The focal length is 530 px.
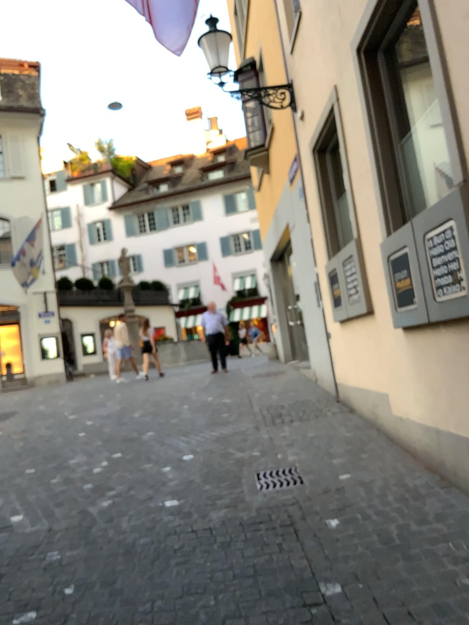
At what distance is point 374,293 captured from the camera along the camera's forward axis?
4738 mm

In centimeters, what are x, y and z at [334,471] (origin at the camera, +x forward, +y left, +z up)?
(429, -82, -134)

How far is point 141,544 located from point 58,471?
1.91m

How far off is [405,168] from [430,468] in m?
2.31

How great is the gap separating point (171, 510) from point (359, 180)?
10.3 ft

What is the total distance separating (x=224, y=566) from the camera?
2922 millimetres

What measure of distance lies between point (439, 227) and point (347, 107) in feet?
6.57

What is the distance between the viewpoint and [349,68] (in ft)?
14.6

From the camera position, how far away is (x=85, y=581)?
2.87 meters

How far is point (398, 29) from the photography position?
4.01m

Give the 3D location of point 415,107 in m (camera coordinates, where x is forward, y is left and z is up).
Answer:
(4.12, -1.42, 1.55)

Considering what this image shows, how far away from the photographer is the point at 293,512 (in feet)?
11.7

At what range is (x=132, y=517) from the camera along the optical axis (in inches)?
145

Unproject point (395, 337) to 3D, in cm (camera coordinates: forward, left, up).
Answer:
(436, -134, -26)

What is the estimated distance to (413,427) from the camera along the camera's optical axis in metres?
4.22

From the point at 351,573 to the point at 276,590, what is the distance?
409 mm

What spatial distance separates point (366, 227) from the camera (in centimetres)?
468

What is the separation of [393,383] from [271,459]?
1296 mm
